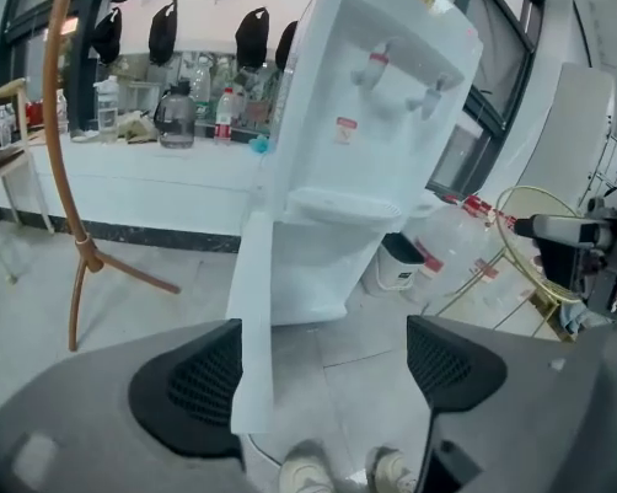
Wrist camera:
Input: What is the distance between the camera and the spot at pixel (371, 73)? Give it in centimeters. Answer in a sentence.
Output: The spot at pixel (371, 73) appears at a camera distance of 18.9 centimeters.
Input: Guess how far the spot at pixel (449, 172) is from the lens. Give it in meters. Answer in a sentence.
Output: The distance from the camera to the spot at pixel (449, 172) is 1.188 meters.
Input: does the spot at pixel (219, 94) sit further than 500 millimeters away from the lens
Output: Yes
